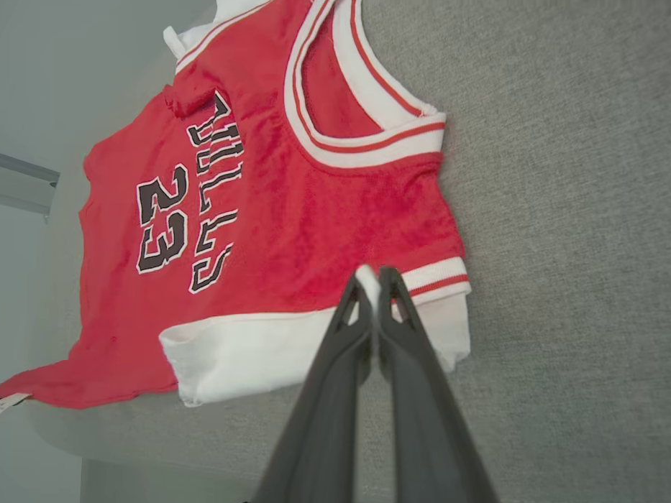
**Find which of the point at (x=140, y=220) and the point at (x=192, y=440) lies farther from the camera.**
The point at (x=140, y=220)

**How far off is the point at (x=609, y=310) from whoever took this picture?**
125 millimeters

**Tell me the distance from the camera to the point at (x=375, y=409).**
183 millimeters

